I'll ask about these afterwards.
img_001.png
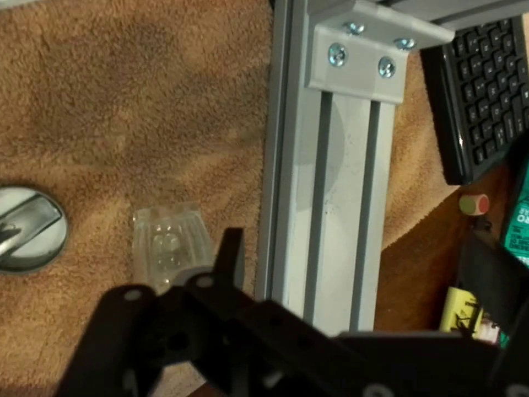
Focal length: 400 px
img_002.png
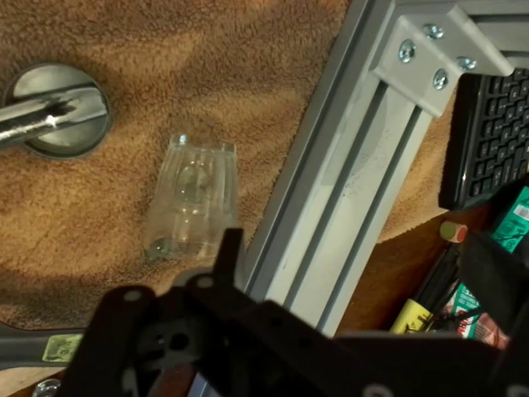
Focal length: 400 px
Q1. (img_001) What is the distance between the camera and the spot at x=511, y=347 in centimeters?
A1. 8.1 cm

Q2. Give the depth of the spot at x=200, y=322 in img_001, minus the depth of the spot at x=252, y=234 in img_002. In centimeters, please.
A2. -16.9 cm

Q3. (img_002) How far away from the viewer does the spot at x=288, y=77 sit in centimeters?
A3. 25.3 cm

